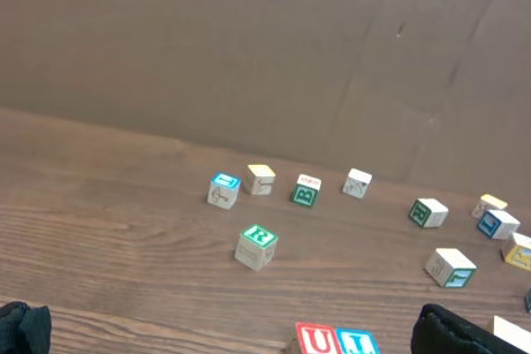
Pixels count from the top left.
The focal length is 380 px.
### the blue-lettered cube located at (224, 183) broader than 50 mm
no

